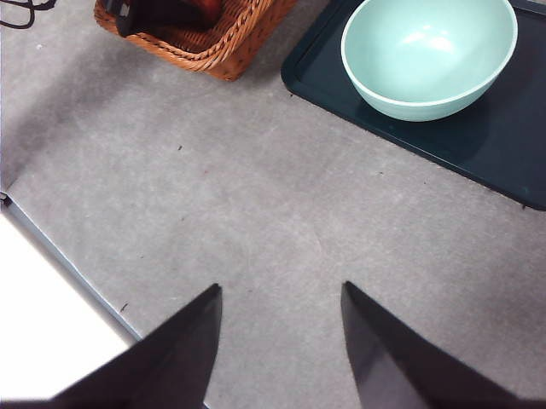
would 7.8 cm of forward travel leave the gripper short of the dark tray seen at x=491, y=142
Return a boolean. True
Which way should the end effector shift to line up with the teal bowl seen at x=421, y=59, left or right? right
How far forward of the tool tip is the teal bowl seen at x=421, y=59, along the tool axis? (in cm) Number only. 26
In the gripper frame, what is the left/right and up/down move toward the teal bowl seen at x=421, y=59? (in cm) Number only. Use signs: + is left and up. -12, 7
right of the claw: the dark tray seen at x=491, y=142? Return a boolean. True
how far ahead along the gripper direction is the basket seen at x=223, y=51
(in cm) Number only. 25
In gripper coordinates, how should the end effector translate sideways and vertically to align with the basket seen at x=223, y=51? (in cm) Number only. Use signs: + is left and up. 5, 7
